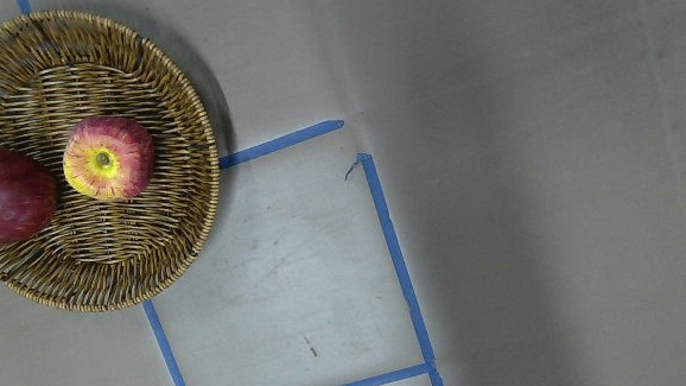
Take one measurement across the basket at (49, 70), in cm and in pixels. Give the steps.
Physical size ≈ 25.0 cm
Opposite edges: (9, 22), (144, 299)
Size in pixels = sqrt((144 - 9)^2 + (299 - 22)^2) = 308 px
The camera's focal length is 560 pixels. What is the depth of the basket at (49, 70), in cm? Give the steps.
Depth = focal length * physical size / size in pixels = 560 * 25.0 / 308 = 45.5 cm
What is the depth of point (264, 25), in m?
0.46
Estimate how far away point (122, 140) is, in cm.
42.4
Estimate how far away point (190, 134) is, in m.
0.47
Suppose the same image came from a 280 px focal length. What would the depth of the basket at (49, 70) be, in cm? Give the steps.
Depth = focal length * physical size / size in pixels = 280 * 25.0 / 308 = 22.7 cm
